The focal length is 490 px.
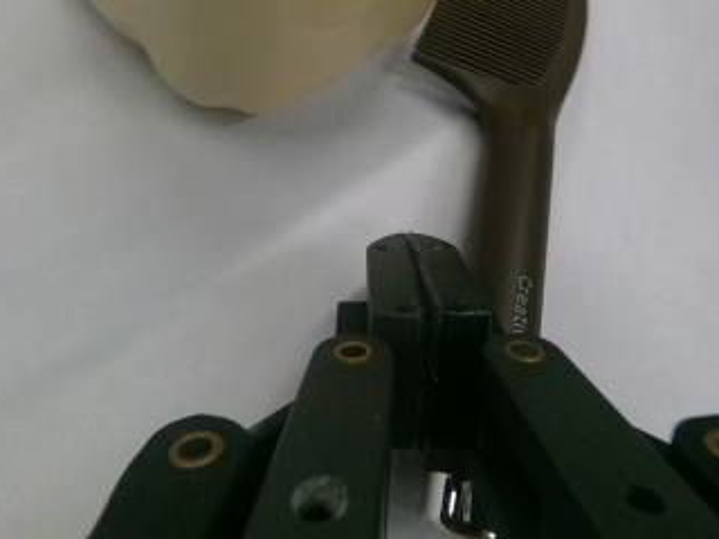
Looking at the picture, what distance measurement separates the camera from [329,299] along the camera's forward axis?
0.110m

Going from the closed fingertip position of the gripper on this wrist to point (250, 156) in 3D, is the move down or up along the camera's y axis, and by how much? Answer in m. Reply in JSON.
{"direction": "up", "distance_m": 0.029}

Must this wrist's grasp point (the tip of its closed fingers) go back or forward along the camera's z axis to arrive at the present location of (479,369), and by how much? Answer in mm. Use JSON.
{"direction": "back", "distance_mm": 36}

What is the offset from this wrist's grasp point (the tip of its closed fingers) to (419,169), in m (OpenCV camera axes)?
(0.007, -0.029, 0.019)

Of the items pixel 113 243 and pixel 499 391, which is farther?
pixel 113 243

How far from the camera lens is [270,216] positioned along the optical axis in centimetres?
11.4

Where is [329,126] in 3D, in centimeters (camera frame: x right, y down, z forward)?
(-0.8, -3.7, 12.7)

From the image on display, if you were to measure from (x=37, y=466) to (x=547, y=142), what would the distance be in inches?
5.34

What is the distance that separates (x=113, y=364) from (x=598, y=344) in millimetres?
115

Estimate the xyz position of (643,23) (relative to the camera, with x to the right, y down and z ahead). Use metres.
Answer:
(0.111, -0.096, 0.190)

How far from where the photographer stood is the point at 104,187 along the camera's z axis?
0.342ft

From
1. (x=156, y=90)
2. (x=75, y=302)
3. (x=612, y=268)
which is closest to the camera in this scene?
(x=75, y=302)

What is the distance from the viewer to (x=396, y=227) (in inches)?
4.81

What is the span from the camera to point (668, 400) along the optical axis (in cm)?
12.8

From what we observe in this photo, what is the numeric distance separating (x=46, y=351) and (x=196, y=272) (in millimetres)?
31

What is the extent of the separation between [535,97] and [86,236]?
0.119m

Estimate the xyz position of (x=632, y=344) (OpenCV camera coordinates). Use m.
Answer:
(0.073, 0.020, 0.131)

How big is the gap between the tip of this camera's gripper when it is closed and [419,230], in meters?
0.018

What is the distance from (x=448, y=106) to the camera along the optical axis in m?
0.143

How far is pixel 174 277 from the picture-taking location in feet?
0.335

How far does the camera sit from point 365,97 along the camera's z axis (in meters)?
0.135

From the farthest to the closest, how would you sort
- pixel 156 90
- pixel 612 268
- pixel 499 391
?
1. pixel 612 268
2. pixel 156 90
3. pixel 499 391

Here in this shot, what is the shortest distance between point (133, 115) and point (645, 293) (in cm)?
14.3

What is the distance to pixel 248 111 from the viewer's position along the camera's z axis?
11.0cm

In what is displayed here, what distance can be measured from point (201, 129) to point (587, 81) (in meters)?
0.130

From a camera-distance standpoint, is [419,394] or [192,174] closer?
[419,394]

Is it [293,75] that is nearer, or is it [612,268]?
[293,75]
